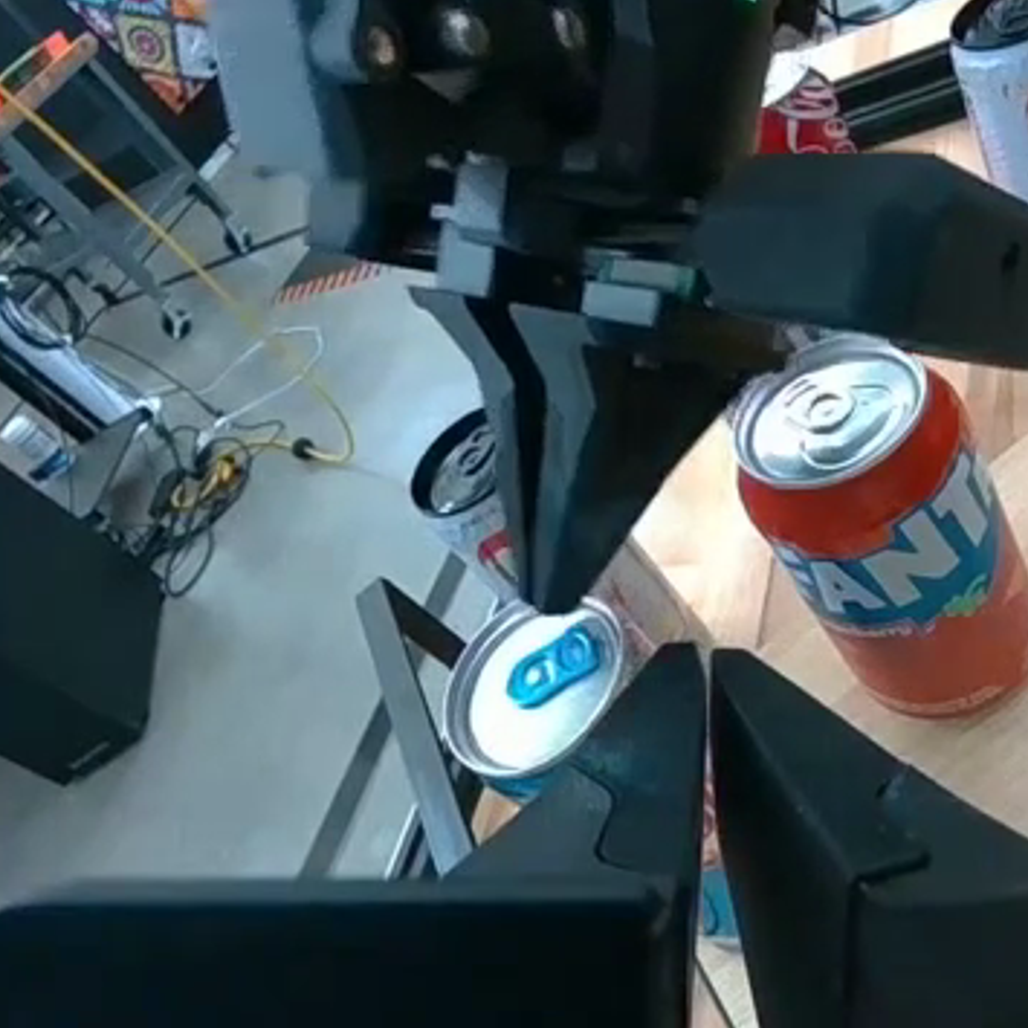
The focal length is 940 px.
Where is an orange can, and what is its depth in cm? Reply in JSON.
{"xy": [864, 482], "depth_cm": 23.3}
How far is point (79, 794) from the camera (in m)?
2.195
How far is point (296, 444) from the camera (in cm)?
272.2
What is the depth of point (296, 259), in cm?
377.9
